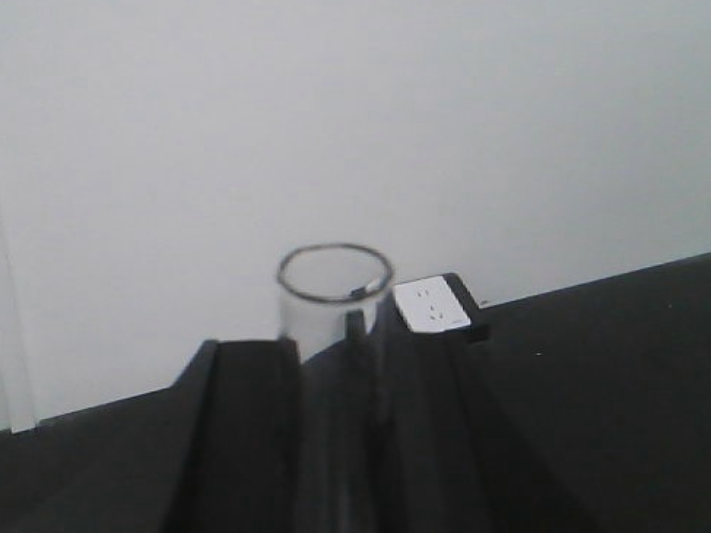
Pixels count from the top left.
How far away from the viewer does the point at (228, 35) sit?
Answer:
Depth: 78.5 cm.
Using depth, how far is the point at (478, 205) from the point at (654, 218)?
Answer:
My estimate is 34.4 cm.
Between the point at (654, 218) and the point at (609, 389), what's closest to the camera?
Answer:
I'd say the point at (609, 389).
